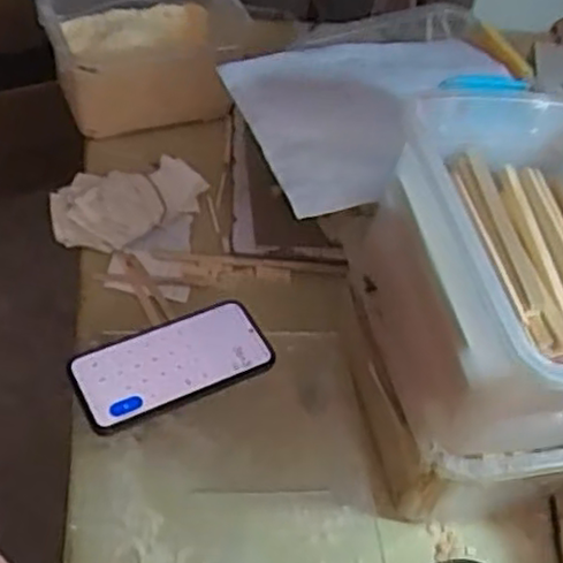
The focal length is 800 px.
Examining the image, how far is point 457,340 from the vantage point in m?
0.59

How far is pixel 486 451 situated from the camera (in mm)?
644

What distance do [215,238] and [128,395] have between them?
32.8 centimetres

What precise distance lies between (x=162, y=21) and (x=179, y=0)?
0.185 ft

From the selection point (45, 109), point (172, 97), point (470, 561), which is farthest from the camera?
point (45, 109)

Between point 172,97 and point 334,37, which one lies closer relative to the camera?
point 334,37

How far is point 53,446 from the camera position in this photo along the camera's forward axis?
1763 mm

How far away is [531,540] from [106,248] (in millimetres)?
514

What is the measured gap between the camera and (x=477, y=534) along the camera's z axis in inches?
28.13

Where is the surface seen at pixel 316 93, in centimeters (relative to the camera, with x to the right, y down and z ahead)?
(3.4, -18.6, 79.1)

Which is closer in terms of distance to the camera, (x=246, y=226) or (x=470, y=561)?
(x=470, y=561)

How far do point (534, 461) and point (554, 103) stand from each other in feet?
0.99

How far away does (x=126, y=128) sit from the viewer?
3.354ft

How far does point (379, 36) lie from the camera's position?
0.93 meters

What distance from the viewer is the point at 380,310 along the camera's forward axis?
0.71m

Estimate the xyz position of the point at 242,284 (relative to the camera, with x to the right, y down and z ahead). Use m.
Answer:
(-0.043, 0.004, 0.876)

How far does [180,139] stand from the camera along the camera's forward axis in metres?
1.03

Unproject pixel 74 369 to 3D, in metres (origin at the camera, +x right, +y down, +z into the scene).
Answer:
(-0.170, 0.072, 0.648)

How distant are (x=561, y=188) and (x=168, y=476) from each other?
0.43 metres

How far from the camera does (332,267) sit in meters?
0.91

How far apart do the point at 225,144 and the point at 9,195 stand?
93.3 cm

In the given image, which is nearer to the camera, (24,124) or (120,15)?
(120,15)

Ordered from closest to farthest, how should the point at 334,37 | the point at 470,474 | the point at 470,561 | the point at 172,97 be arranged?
the point at 470,474
the point at 470,561
the point at 334,37
the point at 172,97
